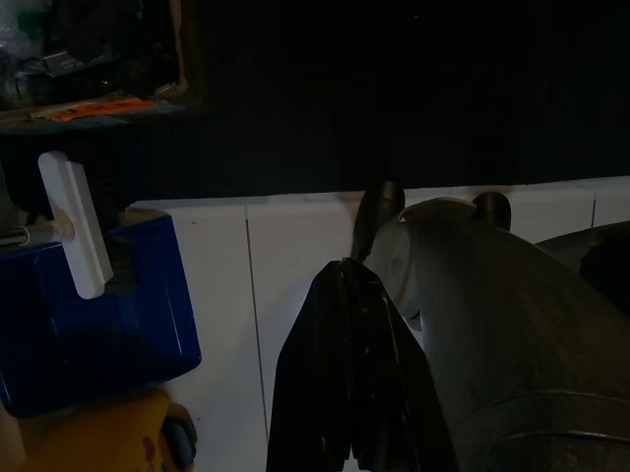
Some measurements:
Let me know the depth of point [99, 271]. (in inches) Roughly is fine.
Point [99, 271] sits about 24 in away.
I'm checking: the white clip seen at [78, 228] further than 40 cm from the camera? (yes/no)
Yes
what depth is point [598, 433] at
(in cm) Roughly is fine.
Roughly 11 cm.
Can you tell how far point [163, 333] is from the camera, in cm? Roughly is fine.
70 cm from the camera.
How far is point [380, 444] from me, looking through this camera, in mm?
I'd estimate 66 mm.
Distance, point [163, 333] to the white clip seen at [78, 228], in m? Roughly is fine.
0.24 m or so.
